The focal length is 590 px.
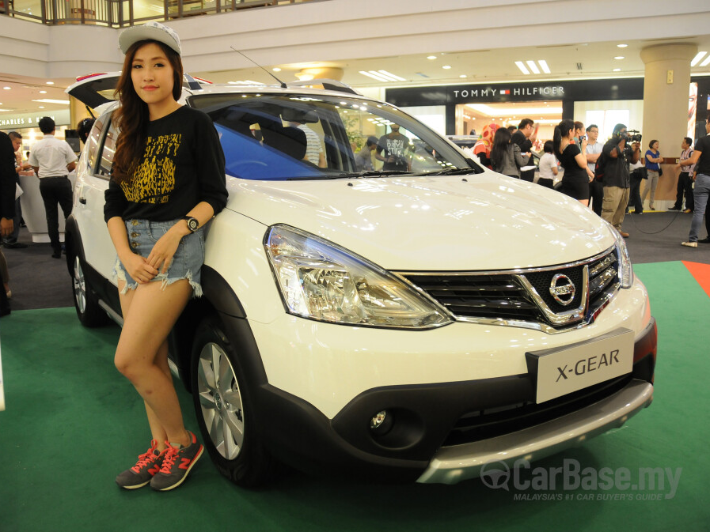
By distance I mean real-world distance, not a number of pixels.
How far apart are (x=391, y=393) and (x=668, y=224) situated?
9900 millimetres

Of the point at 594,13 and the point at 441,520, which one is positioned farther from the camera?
the point at 594,13

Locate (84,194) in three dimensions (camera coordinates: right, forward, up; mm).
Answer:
(-1390, 3052, 366)

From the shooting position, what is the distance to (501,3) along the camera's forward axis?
11.1m

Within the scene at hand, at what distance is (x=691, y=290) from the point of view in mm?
4651

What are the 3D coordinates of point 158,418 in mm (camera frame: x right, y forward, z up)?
(-663, 2006, -516)

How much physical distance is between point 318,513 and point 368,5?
11.8m

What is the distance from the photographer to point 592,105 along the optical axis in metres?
16.5

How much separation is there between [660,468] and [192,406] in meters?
1.87

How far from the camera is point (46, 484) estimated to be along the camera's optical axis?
6.65 feet

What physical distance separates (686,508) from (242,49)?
13.5 meters

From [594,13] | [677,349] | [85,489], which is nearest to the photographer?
[85,489]

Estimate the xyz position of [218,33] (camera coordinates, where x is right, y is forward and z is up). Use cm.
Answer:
(-314, 1362, 534)

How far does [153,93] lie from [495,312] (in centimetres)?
117

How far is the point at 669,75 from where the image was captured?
38.3ft

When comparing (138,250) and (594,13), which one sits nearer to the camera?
(138,250)

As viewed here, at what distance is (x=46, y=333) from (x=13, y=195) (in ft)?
3.01

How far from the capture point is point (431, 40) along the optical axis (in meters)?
11.9

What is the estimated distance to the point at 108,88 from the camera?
2897 mm

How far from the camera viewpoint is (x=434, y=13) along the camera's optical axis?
38.1ft

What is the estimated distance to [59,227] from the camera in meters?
8.14

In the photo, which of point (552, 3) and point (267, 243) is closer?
point (267, 243)

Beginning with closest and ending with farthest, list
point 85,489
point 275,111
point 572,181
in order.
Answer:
point 85,489 < point 275,111 < point 572,181
